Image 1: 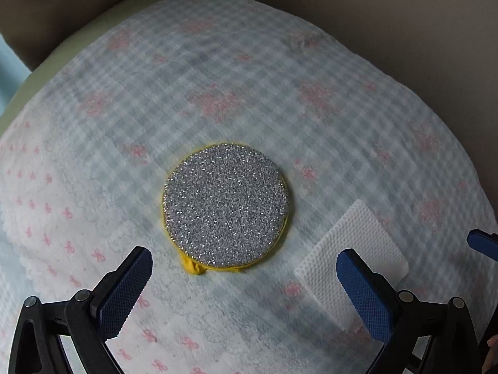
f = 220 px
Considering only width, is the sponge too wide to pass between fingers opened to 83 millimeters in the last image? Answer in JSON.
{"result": true}

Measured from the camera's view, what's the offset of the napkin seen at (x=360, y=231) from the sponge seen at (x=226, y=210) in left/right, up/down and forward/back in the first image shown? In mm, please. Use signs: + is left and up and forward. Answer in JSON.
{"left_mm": -122, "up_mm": -23, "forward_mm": 11}

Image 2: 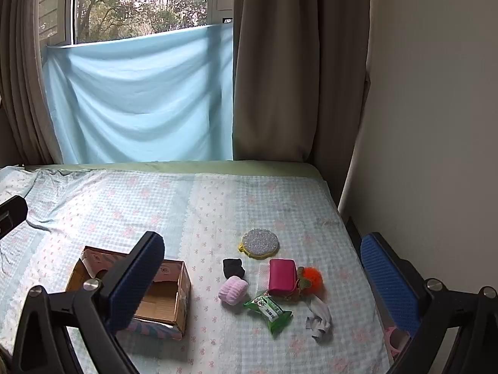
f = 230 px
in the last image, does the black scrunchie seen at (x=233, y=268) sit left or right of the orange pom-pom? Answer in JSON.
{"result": "left"}

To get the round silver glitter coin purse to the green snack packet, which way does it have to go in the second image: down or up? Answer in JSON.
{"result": "down"}

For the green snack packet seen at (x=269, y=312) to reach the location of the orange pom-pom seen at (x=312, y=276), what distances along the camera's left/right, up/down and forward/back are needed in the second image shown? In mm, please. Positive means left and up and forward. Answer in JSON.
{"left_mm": -110, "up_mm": 57, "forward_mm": 74}

